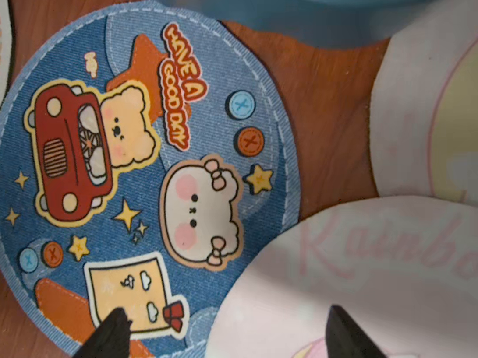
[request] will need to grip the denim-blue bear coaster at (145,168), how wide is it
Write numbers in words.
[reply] sixteen centimetres
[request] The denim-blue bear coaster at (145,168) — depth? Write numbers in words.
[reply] fifteen centimetres
